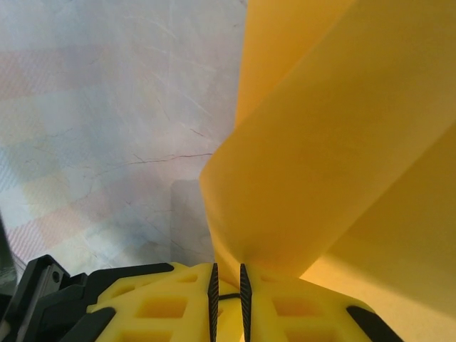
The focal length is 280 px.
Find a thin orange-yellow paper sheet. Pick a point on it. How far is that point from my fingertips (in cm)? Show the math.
Where the fingertips would meet: pixel (229, 277), depth ≈ 9.3 cm
Thin orange-yellow paper sheet: pixel (347, 85), depth ≈ 7.0 cm
Forward = object depth − fingertip depth = 7.0 − 9.3 = -2.3 cm
Right of the fingertips ≈ 2.9 cm
Down from the fingertips ≈ -5.7 cm
Distance = √(forward² + right² + down²) = √((-2.3)² + 2.9² + (-5.7)²) = 6.8 cm
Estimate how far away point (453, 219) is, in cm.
6.8
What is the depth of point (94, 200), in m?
0.20
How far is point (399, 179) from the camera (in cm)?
7.2
